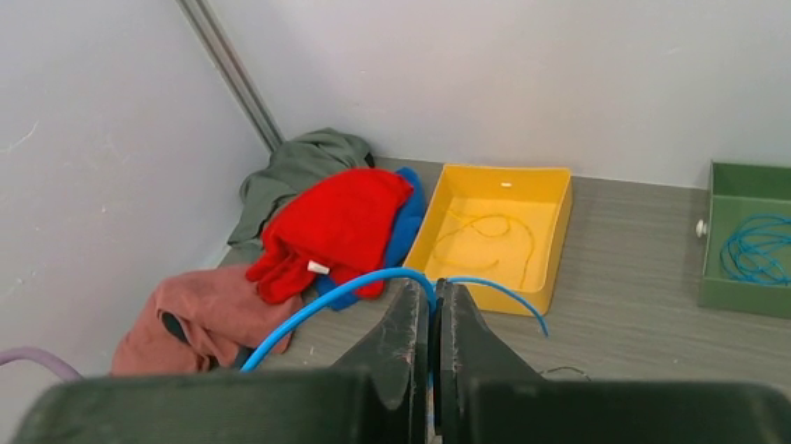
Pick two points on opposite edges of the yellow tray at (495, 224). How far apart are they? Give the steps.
True span ≈ 19.4 cm
Edges: (430, 203), (563, 244)
Span in the image = √((563 − 430)² + (244 − 203)²) = 139 px
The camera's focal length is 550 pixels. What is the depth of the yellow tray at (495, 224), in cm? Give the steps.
Depth = focal length × true span ÷ span in the image = 550 × 19.4 ÷ 139 = 76.8 cm
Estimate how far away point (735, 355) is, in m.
0.58
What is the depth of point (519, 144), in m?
0.81
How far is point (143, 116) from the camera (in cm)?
78.4
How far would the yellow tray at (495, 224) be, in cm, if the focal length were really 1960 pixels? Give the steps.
Depth = focal length × true span ÷ span in the image = 1960 × 19.4 ÷ 139 = 273.6 cm
